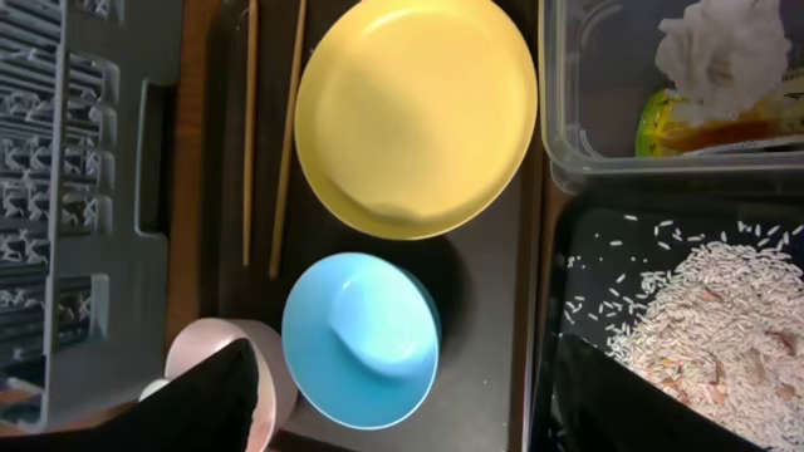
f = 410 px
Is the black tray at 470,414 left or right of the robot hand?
right

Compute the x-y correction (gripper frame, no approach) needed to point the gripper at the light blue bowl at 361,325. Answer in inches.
left: 1.2; down: 5.4

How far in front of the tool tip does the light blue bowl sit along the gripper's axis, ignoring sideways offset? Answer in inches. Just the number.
7.5

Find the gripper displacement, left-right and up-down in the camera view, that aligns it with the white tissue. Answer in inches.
right: 6.4; up: 2.7

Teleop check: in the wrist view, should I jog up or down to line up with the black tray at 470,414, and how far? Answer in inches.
down: 7.0

